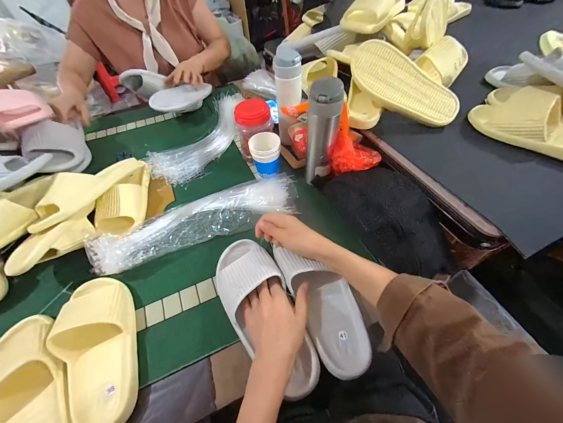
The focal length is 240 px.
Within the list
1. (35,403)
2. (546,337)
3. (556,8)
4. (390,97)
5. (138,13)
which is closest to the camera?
(35,403)

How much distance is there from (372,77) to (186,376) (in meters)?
0.66

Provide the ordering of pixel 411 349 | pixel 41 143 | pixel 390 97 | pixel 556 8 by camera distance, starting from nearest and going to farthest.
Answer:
pixel 411 349 → pixel 390 97 → pixel 41 143 → pixel 556 8

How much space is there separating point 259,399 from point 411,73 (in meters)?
0.64

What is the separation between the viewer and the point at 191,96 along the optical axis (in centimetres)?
82.9

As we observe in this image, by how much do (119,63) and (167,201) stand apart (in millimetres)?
734

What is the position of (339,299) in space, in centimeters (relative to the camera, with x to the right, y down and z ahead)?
(9.7, 14.5, 40.1)

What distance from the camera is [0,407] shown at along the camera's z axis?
326mm

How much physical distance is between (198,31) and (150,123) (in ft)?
1.43

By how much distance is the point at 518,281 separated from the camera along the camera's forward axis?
2.287 feet

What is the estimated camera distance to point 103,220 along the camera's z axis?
0.54 metres

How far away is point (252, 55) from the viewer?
1.35 metres

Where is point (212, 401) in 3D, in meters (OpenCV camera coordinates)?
(-0.099, 0.271, 0.347)

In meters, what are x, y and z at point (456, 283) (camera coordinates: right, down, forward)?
(0.808, 0.334, 1.120)

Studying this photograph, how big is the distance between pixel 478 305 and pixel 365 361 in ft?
3.40

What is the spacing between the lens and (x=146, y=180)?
2.033 feet

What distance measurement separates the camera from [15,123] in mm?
539

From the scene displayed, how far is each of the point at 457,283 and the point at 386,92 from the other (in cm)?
102.4

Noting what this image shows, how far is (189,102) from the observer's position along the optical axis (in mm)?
818

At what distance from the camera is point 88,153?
71.0 cm

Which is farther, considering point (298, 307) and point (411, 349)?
point (298, 307)

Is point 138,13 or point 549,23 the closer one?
point 138,13

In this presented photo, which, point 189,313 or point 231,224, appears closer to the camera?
point 189,313
